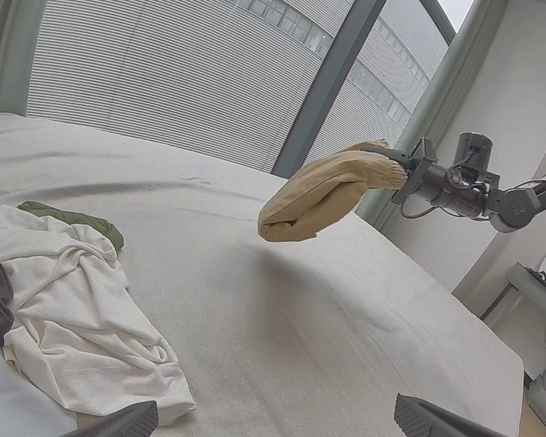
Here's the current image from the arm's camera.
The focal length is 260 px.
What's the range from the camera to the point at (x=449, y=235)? about 1.71 m
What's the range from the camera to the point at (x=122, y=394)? about 0.16 m
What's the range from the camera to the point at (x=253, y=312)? about 0.34 m
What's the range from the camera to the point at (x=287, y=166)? about 1.54 m
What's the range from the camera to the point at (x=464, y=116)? about 1.72 m
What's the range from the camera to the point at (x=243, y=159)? about 1.47 m
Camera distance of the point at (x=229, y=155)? about 1.41 m
